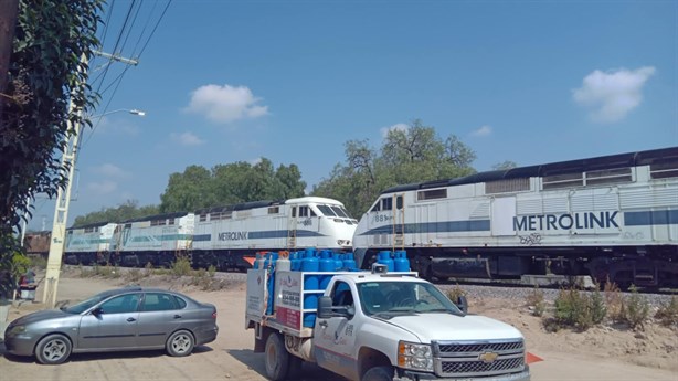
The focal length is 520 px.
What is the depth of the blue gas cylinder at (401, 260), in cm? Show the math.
Opposite edges: (401, 250), (401, 271)
Physical size ≈ 36.5 cm
Size in the image = 271 - 250 = 21 px
Depth = focal length · physical size / size in the image = 520 · 36.5 / 21 = 903.8 cm
